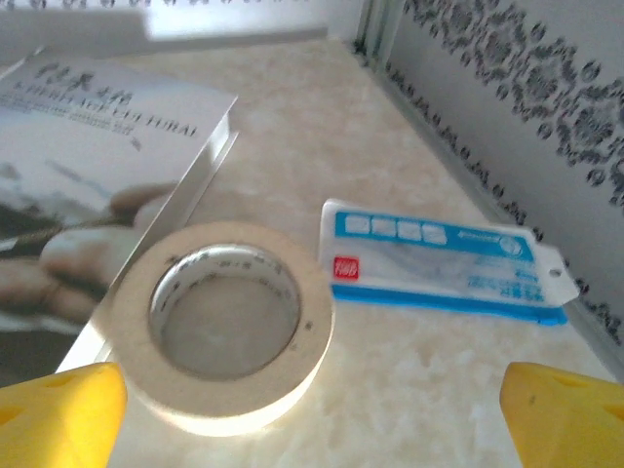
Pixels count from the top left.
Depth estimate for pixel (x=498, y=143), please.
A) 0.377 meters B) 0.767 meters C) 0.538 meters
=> A
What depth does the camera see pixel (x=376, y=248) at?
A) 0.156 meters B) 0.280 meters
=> B
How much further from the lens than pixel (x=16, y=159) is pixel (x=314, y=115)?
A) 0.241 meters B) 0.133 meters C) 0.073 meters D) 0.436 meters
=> B
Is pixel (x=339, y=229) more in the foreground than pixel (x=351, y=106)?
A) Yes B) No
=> A
